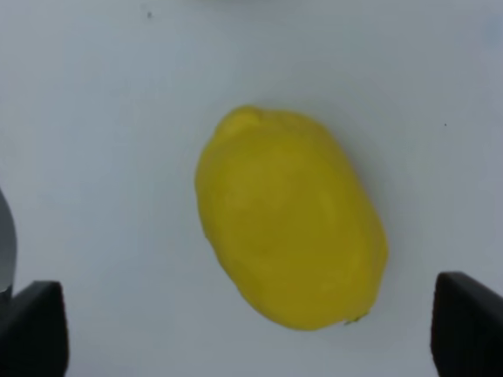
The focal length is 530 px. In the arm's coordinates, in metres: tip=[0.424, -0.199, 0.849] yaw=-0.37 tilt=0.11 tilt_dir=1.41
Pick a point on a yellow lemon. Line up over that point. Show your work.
Yellow lemon: pixel (292, 220)
Going straight down, the gripper lands at: (238, 205)
Error right in the image ≈ 0.018 m
Error up in the image ≈ -0.006 m
Image right, in the arm's axes = (cos(yaw), sin(yaw)) = (cos(-0.37), sin(-0.37)) = (0.932, -0.362)
Image up, in the arm's axes = (-sin(yaw), cos(yaw)) = (0.362, 0.932)
Move = error right × image right + error up × image up = 0.018 × (0.932, -0.362) + (-0.006) × (0.362, 0.932) = (0.015, -0.012) m
Target = tip + move = (0.424, -0.199) + (0.015, -0.012) = (0.439, -0.211) m
Length of the move = √(0.015² + (-0.012)²) = 0.019 m
Already lined up (within 0.02 m)? 0.019 < 0.02, so yes
